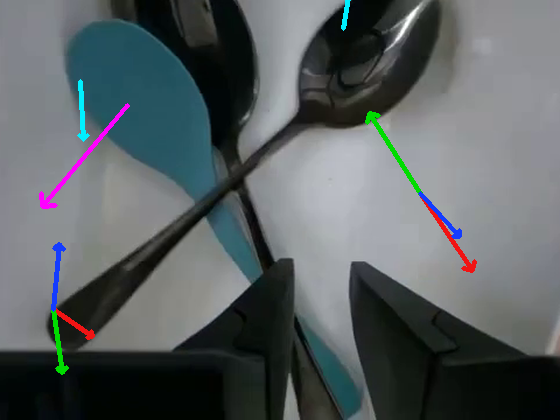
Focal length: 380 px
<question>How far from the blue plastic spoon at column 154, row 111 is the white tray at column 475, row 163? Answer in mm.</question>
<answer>121mm.</answer>
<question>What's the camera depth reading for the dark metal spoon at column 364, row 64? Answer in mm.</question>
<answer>125mm.</answer>
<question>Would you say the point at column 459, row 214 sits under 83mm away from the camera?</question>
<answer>No.</answer>
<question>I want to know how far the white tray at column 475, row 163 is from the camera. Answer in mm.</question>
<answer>147mm.</answer>
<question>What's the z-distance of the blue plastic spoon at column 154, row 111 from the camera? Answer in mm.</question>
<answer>128mm.</answer>
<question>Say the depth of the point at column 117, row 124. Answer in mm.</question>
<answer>128mm.</answer>
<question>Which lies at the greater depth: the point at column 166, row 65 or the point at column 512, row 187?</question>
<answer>The point at column 512, row 187.</answer>
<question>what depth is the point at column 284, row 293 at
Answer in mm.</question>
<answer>82mm.</answer>
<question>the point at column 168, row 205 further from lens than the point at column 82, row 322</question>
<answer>Yes.</answer>
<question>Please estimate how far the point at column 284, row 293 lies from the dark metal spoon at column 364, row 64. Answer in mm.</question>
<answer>84mm.</answer>
